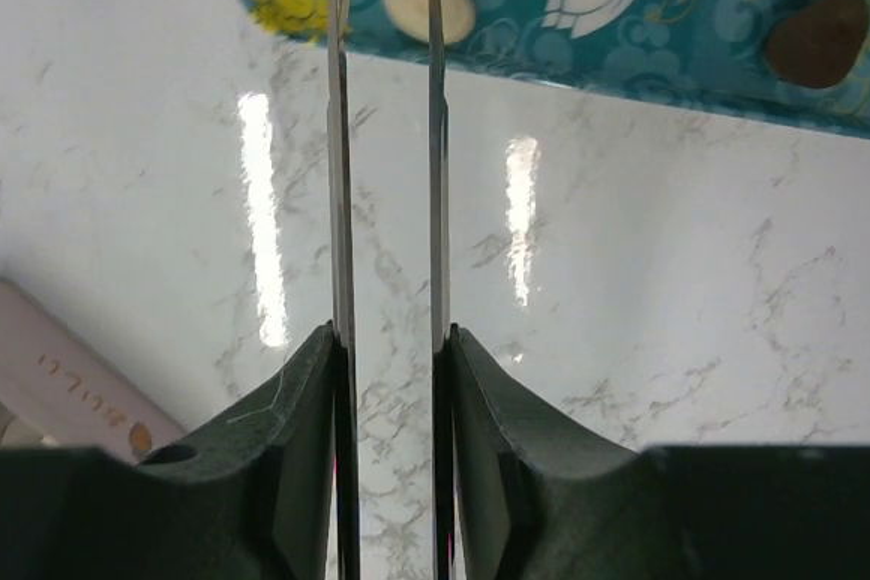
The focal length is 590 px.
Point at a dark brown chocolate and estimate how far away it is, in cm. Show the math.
Position in the image: (815, 47)
Endpoints: (805, 10), (842, 78)
Size in the image = √((842 − 805)² + (78 − 10)²) = 77 px
True size ≈ 2.9 cm
Depth = focal length × true size ÷ size in the image = 590 × 2.9 ÷ 77 = 22.2 cm
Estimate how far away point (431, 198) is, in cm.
26.6
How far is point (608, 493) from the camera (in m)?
0.041
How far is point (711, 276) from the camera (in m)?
0.267
